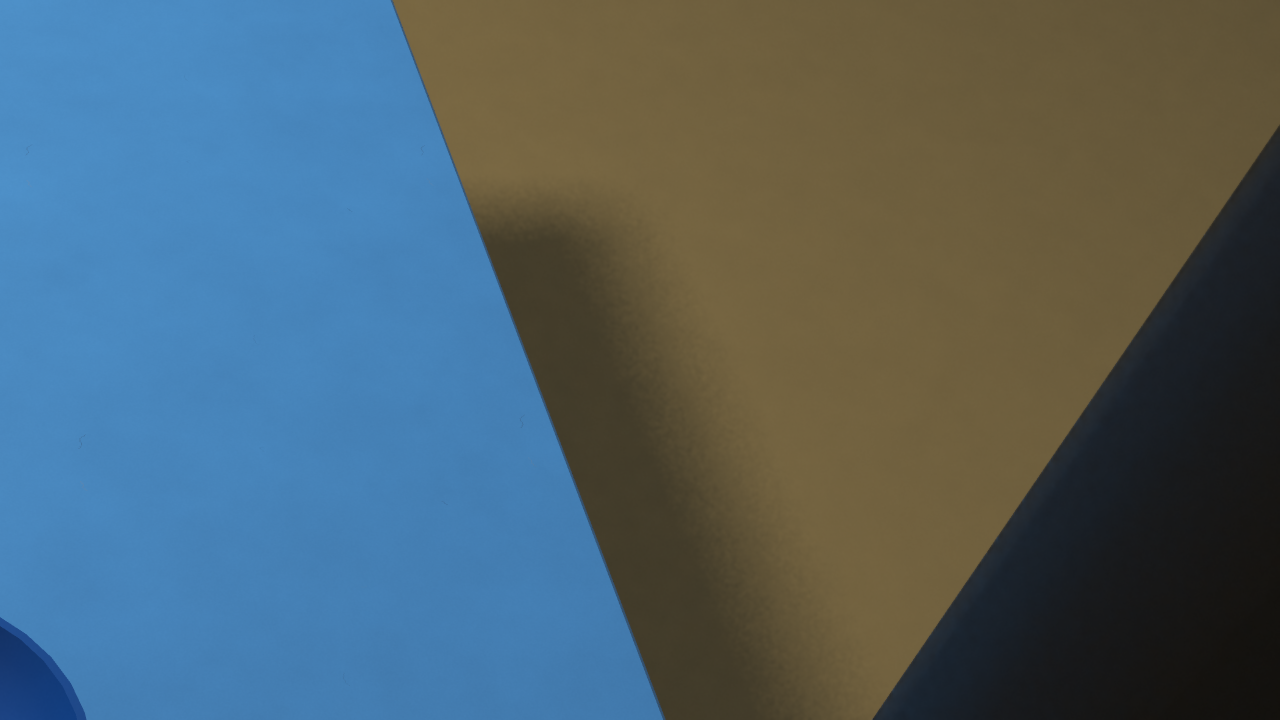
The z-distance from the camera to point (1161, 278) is 7.5 feet.
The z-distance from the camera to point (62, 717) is 2.5 feet.
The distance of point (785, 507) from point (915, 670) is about 5.4 feet.
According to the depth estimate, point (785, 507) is 6.2 feet from the camera.
